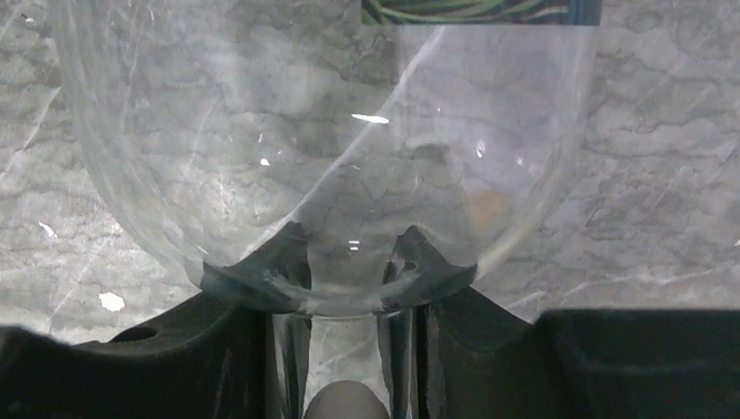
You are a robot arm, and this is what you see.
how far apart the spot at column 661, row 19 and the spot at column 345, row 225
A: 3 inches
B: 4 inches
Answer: B
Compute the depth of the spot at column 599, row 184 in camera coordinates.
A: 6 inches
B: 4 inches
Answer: A
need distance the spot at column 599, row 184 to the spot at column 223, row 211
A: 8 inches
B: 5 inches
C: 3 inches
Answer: B
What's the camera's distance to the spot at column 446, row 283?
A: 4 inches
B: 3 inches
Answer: A
